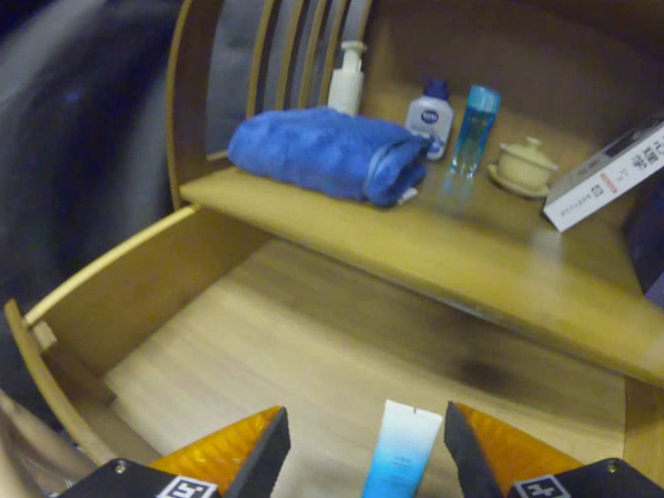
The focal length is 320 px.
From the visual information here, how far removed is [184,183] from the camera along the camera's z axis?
0.267 meters

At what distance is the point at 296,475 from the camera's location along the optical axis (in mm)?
164

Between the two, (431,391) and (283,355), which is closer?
(431,391)

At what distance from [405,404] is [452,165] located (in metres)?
0.328

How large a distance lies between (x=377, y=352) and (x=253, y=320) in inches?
4.59

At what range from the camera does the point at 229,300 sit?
0.301 m

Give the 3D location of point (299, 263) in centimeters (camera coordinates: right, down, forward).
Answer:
(-3.6, 1.7, 35.0)

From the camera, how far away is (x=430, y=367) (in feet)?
0.789

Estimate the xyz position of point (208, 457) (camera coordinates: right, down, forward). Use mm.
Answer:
(-48, 82, 86)

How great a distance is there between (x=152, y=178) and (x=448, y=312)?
624 millimetres

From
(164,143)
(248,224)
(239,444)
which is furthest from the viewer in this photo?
(164,143)

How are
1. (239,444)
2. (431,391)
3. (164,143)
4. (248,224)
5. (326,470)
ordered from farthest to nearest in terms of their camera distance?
(164,143) → (248,224) → (431,391) → (326,470) → (239,444)

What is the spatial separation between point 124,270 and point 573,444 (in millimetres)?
408

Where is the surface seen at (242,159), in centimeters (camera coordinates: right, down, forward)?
(-8.0, -9.2, 26.9)

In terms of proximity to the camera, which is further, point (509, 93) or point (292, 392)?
point (509, 93)

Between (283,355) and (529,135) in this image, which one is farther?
(529,135)

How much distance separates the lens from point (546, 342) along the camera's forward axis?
15.5 cm

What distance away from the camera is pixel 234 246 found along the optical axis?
0.329m

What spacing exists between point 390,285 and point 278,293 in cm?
11.3

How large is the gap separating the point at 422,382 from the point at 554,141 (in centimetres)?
40.5

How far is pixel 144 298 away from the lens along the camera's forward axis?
24.7 centimetres

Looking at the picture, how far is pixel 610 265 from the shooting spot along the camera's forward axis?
23.1 centimetres

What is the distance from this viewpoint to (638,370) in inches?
4.86
